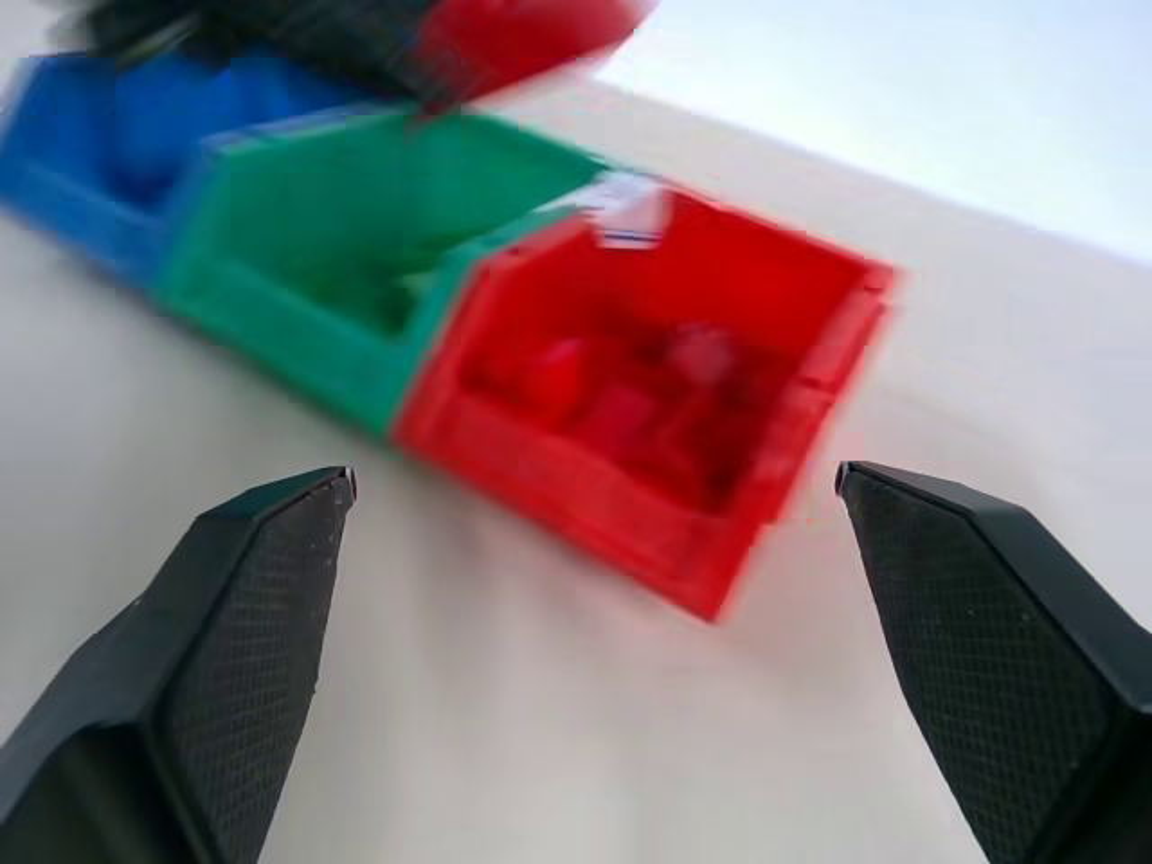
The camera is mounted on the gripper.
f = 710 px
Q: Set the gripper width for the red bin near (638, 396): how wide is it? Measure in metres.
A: 0.114 metres
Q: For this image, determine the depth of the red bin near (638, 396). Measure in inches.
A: 10.2 inches
